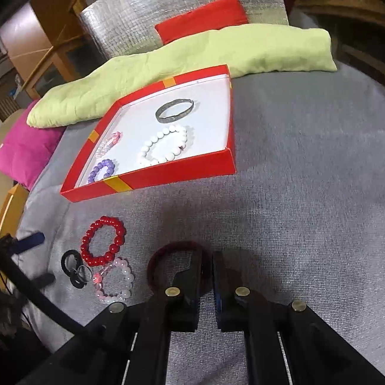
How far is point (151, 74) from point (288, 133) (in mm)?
324

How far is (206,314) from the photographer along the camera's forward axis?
0.103 m

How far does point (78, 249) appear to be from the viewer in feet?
0.602

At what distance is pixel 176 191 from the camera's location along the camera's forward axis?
175mm

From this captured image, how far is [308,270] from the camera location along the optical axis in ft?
0.311

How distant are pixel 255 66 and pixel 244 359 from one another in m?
0.421

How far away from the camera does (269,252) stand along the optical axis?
113 millimetres

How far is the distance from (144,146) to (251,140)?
0.130 meters

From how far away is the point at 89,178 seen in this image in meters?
0.248

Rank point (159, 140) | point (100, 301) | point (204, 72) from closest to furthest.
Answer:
point (100, 301) < point (159, 140) < point (204, 72)

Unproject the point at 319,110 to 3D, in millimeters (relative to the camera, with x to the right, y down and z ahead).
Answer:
(167, -116, 184)

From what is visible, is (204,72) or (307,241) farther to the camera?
(204,72)

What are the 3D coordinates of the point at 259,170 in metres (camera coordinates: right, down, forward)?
(0.060, -0.021, 0.157)

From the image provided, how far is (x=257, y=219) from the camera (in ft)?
0.428

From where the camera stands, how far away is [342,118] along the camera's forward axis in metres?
0.163

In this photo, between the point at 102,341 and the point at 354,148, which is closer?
the point at 102,341

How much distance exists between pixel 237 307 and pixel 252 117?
0.210 meters

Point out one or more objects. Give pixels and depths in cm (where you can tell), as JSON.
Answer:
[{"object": "black band", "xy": [73, 267]}, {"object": "silver bangle", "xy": [174, 110]}, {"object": "red box", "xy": [154, 180], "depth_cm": 18.3}, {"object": "pink cushion", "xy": [24, 148]}, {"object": "pale pink bracelet", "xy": [115, 281]}, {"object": "dark red bangle", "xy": [159, 256]}]
